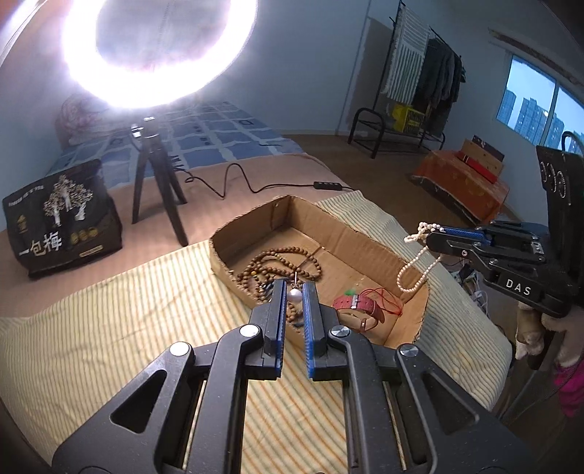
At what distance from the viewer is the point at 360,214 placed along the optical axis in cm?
45.6

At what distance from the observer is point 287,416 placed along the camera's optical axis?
17.3 centimetres

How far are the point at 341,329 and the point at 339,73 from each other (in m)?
2.134

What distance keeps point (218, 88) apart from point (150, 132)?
1.366m

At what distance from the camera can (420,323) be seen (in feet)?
0.689

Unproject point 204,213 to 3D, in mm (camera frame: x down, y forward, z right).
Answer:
(-31, 393, -161)

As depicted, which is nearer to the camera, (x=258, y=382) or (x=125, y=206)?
(x=258, y=382)

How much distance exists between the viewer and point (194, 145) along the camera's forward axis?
65.3 cm

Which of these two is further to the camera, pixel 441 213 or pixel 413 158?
pixel 413 158

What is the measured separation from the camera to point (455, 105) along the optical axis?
194.4 cm

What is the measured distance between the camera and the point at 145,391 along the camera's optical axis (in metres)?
0.043

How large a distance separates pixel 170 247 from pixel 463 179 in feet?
5.437

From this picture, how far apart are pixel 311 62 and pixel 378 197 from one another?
4.018 feet

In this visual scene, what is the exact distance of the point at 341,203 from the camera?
1.566 feet

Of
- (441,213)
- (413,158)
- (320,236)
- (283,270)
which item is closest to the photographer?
(283,270)

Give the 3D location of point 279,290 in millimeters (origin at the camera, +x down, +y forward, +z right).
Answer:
(30, 110, -7)

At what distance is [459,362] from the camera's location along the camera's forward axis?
226 mm
